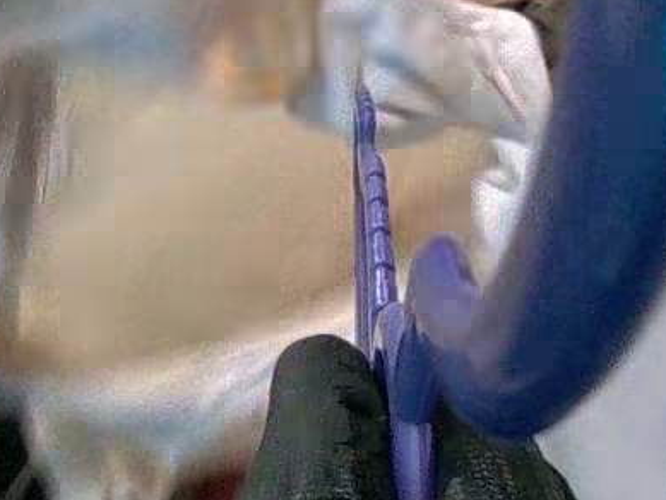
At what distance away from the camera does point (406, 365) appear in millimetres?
71

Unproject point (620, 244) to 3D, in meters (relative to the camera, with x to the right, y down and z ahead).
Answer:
(0.019, 0.000, 0.046)

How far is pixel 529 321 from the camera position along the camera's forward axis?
5.3 centimetres

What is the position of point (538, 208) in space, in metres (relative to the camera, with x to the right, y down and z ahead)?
(0.015, -0.003, 0.051)

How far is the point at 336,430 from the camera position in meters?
0.067

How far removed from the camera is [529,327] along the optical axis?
53mm

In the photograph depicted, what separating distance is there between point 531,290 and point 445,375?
0.038 ft

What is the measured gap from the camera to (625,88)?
0.143 feet

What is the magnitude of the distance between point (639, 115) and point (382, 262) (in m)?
0.068

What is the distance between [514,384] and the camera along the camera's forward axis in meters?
0.055

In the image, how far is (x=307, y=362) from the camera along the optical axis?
7.9 centimetres

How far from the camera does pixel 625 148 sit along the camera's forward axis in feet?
0.145

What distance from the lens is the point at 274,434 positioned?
6.9 centimetres

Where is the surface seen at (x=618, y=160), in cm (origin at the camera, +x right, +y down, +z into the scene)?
(1.8, -0.6, 4.5)
